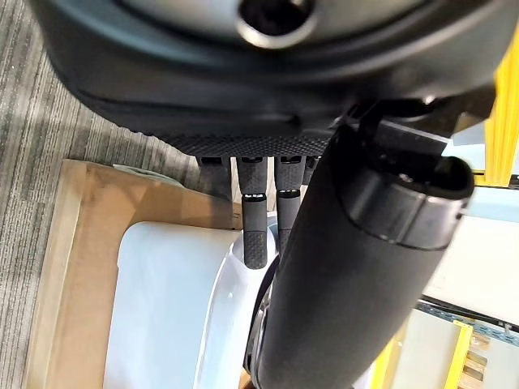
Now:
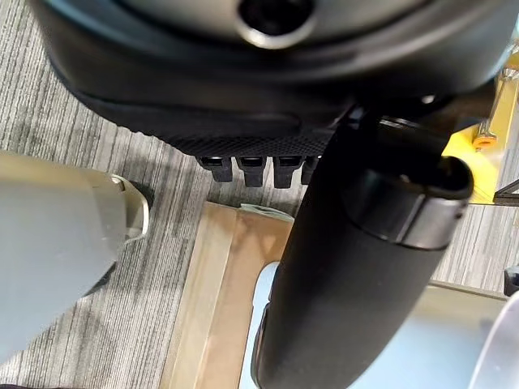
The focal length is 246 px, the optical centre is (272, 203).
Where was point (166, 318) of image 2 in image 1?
[23, 293]
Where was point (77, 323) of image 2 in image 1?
out of view
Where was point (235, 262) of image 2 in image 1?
[91, 220]
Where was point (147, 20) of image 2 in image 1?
on the gripper
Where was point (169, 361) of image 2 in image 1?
[33, 339]
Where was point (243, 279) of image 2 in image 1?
[104, 239]
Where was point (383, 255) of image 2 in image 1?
on the gripper
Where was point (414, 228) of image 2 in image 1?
on the gripper
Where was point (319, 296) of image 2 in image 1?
on the gripper
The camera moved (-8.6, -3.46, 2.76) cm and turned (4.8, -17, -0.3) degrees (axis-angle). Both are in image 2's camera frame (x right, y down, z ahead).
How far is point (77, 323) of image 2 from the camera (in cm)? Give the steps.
Same point in image 1: out of view, so can't triangulate
Depth by eye: about 43.3 cm
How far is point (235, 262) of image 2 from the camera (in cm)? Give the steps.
Same point in image 1: (91, 220)
Lens distortion: small
With the camera's turn undone = (91, 220) rotated by (-4.8, 17, 0.3) degrees = (185, 236)
Parallax in x = 185 - 235 = -50 px
Pixels from centre = 185 - 272 = -87 px
Depth = (focal length * move right - pixels from centre * move ahead) / parallax = (246 * (-8.6) - (-87) * 2.76) / (-50) = (-2115.6 - (-240.12)) / (-50) = -1875.48 / (-50) = 37.5 cm
